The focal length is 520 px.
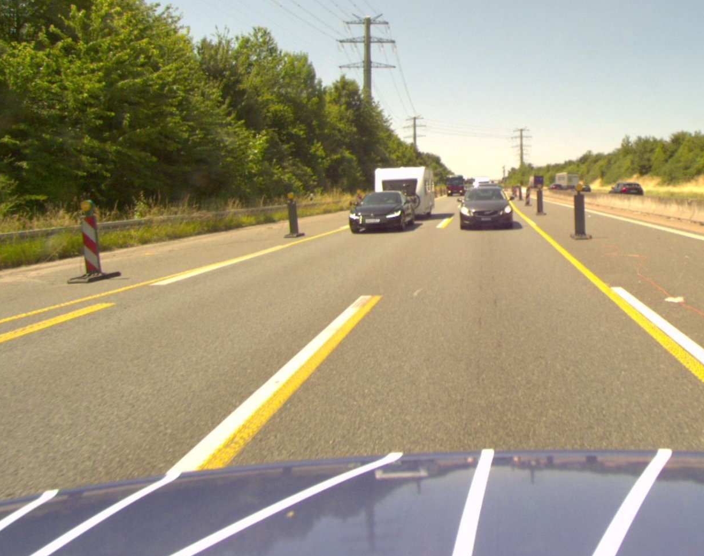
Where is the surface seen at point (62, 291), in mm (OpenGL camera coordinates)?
(-4910, -107, -11250)

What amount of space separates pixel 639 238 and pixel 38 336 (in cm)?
1284

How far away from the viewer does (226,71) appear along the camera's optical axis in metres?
35.8

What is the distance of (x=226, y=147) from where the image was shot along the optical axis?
30.4 m

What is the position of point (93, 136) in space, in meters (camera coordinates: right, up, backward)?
(-10.10, 5.99, -24.31)

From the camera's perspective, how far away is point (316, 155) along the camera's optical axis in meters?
45.4

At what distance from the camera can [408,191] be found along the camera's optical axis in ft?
78.2

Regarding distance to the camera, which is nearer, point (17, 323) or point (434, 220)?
point (17, 323)

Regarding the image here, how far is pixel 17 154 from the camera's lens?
74.5ft

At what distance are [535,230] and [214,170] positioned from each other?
18.3 meters

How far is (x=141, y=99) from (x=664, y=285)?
23953 millimetres

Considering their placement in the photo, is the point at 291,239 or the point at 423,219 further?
the point at 423,219

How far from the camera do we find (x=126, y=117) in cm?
2347

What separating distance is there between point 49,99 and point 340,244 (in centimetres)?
1399

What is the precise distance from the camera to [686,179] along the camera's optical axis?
63550 mm

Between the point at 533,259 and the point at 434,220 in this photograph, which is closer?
the point at 533,259

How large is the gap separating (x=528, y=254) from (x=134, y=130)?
70.7 ft

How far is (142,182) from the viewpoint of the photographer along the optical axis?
2333cm

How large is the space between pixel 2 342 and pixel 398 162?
7382 centimetres

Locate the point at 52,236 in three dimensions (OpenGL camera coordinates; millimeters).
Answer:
(-7420, 1263, -16173)

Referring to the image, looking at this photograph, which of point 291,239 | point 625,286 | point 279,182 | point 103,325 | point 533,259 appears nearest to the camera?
point 625,286

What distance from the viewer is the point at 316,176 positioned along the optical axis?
136ft

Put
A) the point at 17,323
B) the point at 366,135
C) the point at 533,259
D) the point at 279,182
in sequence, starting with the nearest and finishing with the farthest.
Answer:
the point at 17,323, the point at 533,259, the point at 279,182, the point at 366,135
